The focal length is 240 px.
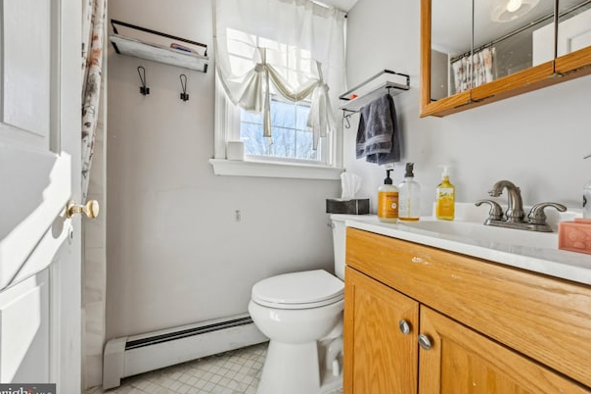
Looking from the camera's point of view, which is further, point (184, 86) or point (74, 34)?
point (184, 86)

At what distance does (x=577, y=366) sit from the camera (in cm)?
35

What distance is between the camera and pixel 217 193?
1.45 metres

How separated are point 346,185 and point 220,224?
82cm

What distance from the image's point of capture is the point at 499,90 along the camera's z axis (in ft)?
2.58

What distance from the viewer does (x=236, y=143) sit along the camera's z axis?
4.66 ft

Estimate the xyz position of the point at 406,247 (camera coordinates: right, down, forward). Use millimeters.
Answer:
(299, 135, 649)

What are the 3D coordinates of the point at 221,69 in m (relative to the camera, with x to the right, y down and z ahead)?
(-0.42, -0.72, 1.40)

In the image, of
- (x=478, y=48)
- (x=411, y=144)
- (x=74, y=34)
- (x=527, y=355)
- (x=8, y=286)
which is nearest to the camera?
(x=8, y=286)

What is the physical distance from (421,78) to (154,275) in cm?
163

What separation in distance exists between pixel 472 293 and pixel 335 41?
1756 mm

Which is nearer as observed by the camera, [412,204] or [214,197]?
[412,204]

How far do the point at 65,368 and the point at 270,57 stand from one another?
1.61m

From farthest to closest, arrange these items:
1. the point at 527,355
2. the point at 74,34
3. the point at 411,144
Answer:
the point at 411,144 → the point at 74,34 → the point at 527,355

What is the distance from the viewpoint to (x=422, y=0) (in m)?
1.05

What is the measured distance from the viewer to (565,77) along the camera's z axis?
672 millimetres

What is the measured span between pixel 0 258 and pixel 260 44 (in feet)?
5.16

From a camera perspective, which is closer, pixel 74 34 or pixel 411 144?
pixel 74 34

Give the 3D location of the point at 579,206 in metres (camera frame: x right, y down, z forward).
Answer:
(0.83, 0.03, 0.70)

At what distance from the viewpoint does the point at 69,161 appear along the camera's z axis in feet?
1.93

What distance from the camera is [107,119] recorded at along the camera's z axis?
4.05 feet

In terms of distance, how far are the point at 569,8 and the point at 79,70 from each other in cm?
133

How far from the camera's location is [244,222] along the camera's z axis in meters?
1.51
